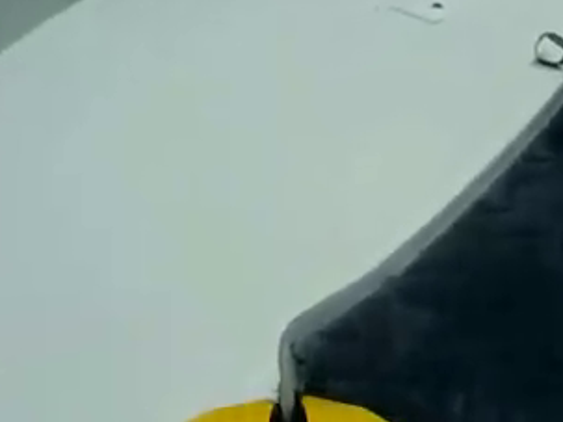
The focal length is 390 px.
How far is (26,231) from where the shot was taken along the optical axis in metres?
0.222

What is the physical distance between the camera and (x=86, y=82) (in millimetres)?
335

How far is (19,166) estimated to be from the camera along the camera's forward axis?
0.897ft

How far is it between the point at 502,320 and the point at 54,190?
26.9 centimetres

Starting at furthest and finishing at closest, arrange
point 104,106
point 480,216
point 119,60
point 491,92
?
point 119,60, point 104,106, point 491,92, point 480,216

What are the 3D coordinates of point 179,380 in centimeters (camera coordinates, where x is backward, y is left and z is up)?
(-14.7, 4.2, -6.9)

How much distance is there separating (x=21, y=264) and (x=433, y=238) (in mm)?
231

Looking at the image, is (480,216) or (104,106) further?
(104,106)

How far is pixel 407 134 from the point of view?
20.7 cm

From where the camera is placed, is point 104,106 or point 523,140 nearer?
point 523,140

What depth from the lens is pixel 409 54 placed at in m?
0.256

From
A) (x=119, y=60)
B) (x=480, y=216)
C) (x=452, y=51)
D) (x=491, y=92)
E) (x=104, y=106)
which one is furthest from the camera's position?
(x=119, y=60)

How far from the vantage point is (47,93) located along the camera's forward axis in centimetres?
34.8

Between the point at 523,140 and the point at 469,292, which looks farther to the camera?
the point at 523,140

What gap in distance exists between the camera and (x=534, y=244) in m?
0.140

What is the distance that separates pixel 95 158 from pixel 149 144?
1.69 inches

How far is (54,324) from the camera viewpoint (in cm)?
17.4

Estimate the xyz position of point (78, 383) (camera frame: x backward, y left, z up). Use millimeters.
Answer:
(-151, 93, -79)

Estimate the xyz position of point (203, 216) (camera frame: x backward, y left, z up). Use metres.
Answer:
(-0.198, 0.040, -0.003)

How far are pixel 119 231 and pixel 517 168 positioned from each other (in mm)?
210

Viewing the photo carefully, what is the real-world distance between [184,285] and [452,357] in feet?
0.387

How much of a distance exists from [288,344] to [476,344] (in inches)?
2.73

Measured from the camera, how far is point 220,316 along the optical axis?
6.36 inches
